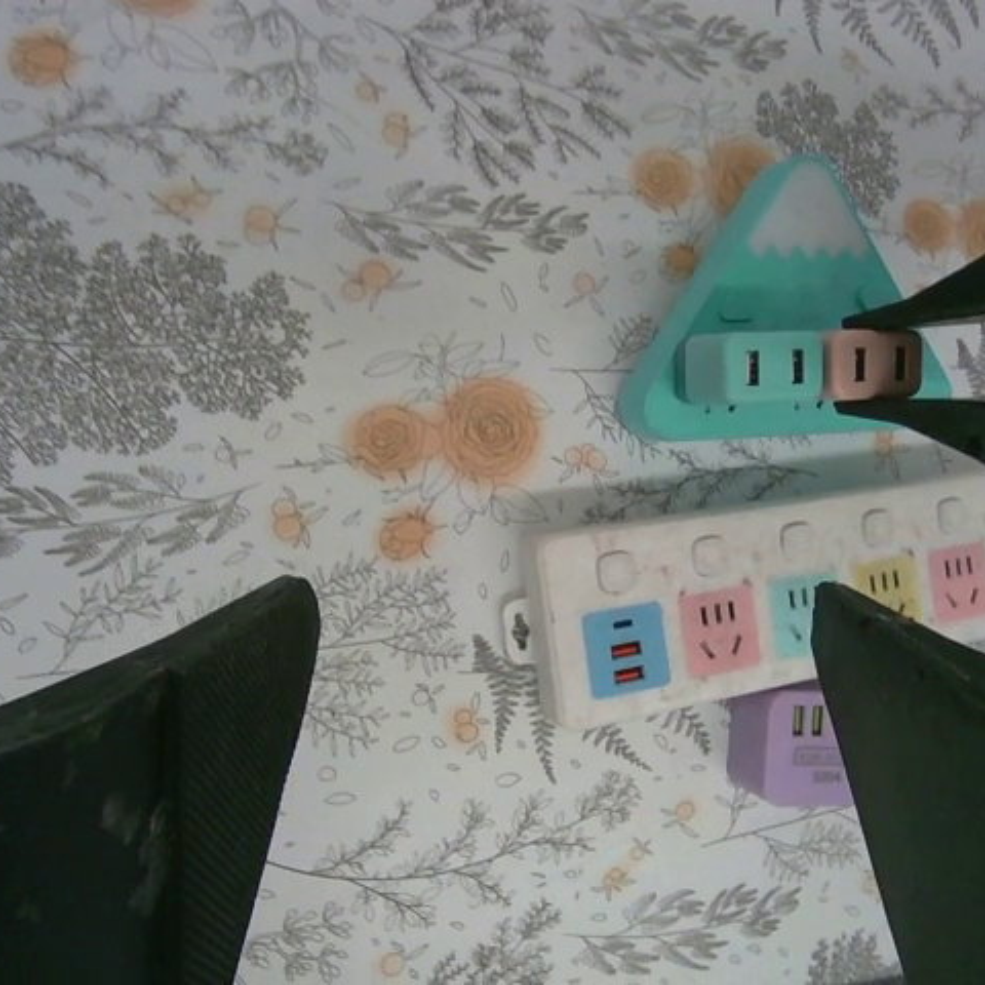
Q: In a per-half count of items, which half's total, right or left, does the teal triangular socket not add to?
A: left
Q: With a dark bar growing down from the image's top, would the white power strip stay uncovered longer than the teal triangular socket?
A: yes
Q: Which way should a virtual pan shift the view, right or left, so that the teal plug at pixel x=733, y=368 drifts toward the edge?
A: left
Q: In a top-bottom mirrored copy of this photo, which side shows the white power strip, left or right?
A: right
